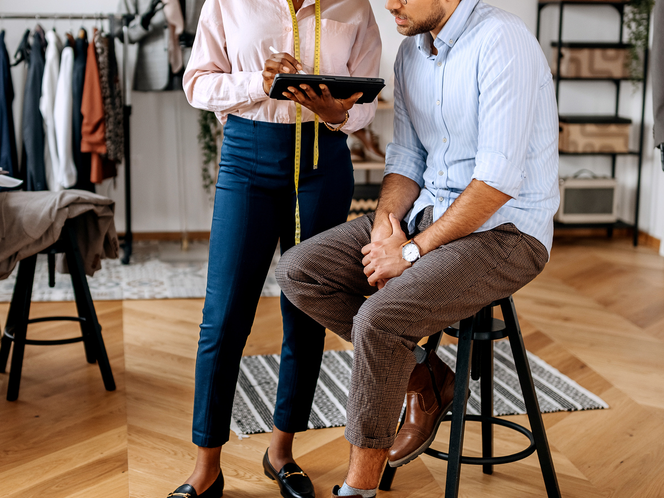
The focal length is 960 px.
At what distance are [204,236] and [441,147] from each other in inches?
134

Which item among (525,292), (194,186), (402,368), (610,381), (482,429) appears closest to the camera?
(402,368)

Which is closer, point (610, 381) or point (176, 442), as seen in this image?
point (176, 442)

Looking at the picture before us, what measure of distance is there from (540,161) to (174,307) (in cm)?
230

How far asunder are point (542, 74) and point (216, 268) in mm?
827

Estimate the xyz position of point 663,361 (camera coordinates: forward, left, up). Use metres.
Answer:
(3.53, -1.17, -0.39)

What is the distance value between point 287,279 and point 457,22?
26.1 inches

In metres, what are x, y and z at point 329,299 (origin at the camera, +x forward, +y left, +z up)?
(2.12, 0.01, -0.11)

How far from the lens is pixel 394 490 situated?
2.48 m

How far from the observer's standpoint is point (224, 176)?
2.19 meters

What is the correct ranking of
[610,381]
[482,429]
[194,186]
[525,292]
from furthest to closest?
[194,186], [525,292], [610,381], [482,429]

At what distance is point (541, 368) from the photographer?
3.39 meters

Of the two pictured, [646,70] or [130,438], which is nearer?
[130,438]

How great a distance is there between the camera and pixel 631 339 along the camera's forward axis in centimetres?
378

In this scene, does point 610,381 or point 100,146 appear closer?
point 610,381

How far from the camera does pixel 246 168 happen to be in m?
2.14

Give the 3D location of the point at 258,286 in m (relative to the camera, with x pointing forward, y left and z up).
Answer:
(2.22, 0.17, -0.09)

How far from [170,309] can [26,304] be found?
1064 mm

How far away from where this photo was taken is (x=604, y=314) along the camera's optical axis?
4.12 metres

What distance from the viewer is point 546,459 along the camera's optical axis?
2300 mm

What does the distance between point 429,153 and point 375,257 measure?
310mm

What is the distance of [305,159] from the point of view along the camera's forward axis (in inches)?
85.0

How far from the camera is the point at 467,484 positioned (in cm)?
253
